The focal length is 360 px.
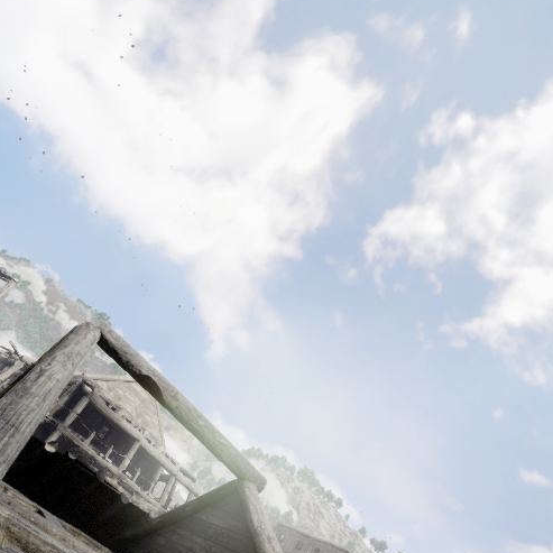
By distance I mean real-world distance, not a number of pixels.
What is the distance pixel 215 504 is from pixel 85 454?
1563 cm

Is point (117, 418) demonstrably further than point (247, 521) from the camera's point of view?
Yes

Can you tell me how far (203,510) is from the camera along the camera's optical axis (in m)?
7.60

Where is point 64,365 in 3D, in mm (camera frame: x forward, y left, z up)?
(4391, 2790, -1183)

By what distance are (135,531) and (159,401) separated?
4004 mm

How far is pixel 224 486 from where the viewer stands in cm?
764

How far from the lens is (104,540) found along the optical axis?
8.55 metres

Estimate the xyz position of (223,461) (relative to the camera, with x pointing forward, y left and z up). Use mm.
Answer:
(7454, 1188, -4100)

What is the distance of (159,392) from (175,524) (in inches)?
137

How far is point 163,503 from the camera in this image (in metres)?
21.5

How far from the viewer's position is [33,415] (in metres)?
3.09

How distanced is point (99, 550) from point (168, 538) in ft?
4.81

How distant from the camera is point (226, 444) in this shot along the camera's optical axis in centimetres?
752

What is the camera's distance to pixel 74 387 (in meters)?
20.1

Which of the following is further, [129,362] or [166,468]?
[166,468]

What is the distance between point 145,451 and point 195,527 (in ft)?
54.6

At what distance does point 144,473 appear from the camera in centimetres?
2337

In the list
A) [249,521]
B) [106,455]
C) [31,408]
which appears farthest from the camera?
[106,455]

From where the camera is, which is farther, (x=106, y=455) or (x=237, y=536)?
(x=106, y=455)

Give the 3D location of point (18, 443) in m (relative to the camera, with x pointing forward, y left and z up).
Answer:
(2.70, 2.15, -1.40)

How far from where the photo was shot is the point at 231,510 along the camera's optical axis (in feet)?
23.2

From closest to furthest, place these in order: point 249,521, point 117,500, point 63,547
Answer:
1. point 63,547
2. point 249,521
3. point 117,500

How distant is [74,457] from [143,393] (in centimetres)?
1820
